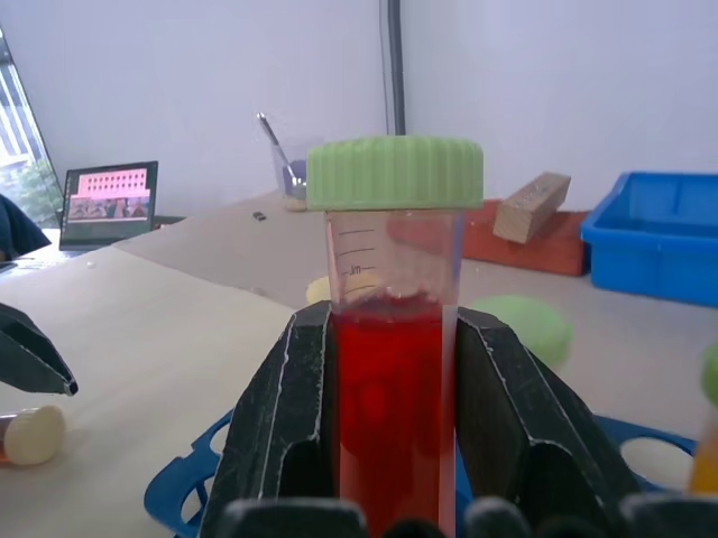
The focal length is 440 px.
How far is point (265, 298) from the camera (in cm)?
45.2
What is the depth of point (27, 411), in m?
0.256
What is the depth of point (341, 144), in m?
0.076
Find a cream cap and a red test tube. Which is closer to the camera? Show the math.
Cream cap: pixel (29, 436), depth ≈ 25.5 cm
Red test tube: pixel (394, 387), depth ≈ 8.2 cm
Compare the depths: 8.2 < 25.5
Closer: red test tube
